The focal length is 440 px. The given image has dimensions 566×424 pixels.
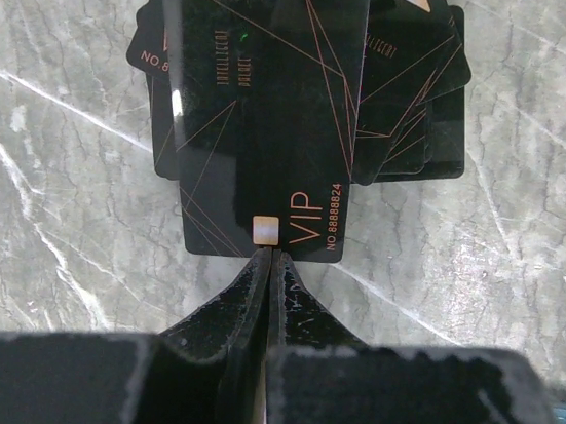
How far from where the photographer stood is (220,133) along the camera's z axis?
5.03 inches

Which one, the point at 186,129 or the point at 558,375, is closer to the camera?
the point at 186,129

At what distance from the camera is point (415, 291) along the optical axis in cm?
15.3

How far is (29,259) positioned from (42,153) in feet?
0.127

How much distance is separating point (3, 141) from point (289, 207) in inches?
4.01

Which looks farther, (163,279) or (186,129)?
(163,279)

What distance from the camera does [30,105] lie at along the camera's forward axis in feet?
0.491

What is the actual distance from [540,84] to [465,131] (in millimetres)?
27

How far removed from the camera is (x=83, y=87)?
0.147m

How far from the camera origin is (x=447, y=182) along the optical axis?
5.72 inches

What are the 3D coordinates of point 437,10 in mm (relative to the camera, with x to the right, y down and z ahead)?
(45, -59, 128)

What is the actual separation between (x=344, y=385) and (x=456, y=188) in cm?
12.7

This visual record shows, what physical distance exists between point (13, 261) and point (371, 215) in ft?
0.420

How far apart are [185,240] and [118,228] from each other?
28mm

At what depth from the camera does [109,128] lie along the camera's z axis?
5.88 inches

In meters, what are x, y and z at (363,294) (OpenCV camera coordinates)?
(0.028, 0.028, 0.154)

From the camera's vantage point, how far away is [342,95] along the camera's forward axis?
122 mm

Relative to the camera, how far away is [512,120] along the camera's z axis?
14.0 cm

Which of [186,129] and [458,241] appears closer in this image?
[186,129]

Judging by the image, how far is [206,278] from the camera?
0.514ft

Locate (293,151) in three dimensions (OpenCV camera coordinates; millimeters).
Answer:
(3, -17, 128)
